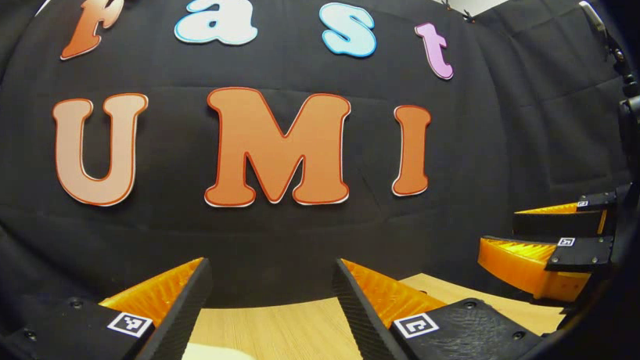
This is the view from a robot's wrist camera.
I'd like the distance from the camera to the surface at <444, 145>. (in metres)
I'd say 0.864 m.

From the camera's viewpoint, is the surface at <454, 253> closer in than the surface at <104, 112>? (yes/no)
No

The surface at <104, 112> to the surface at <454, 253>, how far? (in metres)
Best guess: 1.244 m.

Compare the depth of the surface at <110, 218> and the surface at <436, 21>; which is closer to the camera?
It looks like the surface at <110, 218> is nearer.

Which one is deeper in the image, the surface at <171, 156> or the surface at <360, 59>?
The surface at <360, 59>, it's more distant.

